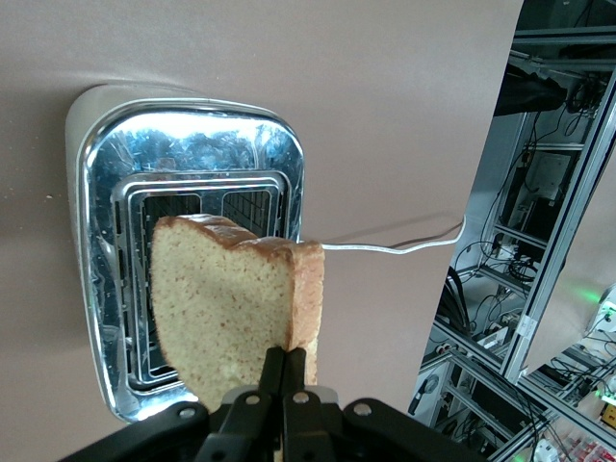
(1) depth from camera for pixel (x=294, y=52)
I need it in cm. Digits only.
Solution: 43
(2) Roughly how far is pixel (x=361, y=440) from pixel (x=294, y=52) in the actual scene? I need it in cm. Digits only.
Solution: 43
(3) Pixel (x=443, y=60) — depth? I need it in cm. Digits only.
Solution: 57
